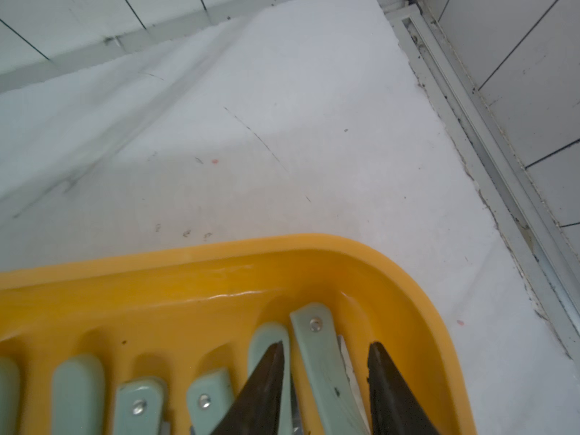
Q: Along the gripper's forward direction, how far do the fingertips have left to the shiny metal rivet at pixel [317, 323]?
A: Around 2.6 cm forward.
